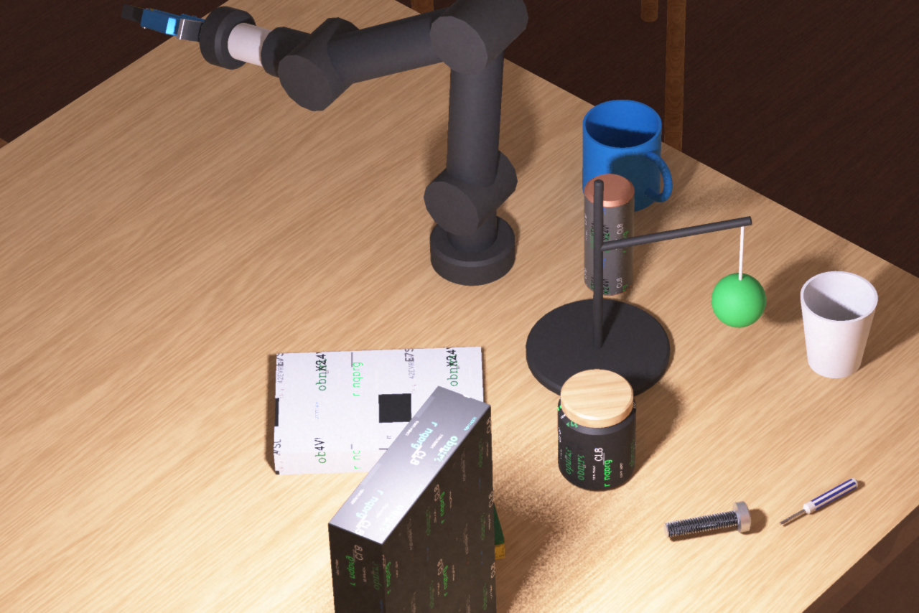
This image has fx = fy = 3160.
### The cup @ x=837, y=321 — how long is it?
0.4 feet

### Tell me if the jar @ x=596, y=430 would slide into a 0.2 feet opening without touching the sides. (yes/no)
no

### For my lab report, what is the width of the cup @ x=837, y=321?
0.2 feet

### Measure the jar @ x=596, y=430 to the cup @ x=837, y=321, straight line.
1.0 feet

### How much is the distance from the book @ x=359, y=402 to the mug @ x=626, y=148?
1.4 feet

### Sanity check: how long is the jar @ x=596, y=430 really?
0.4 feet

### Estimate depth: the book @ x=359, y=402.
10.7 feet

